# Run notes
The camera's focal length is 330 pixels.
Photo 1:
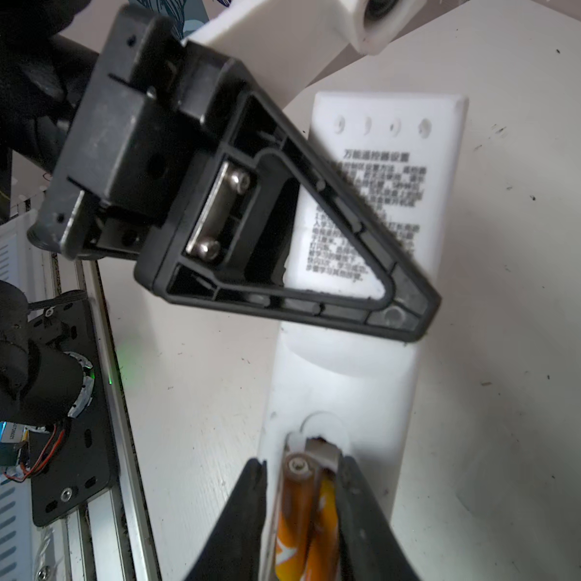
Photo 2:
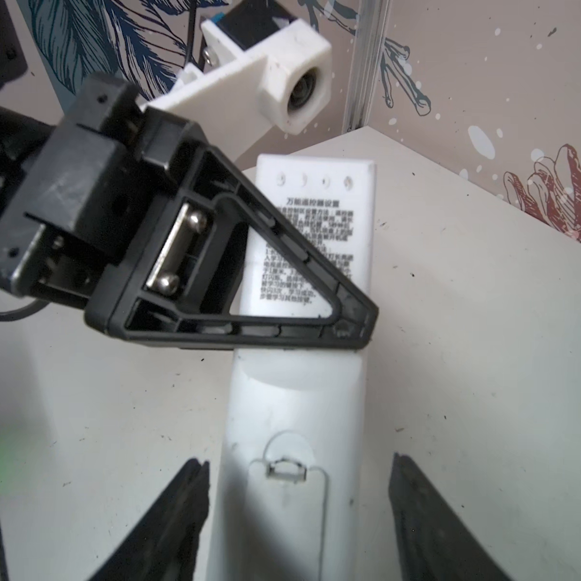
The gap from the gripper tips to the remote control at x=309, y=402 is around 20 millimeters.
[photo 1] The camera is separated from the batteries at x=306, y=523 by 93 millimeters.
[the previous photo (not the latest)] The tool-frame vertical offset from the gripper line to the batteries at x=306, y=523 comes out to 11 millimeters down.
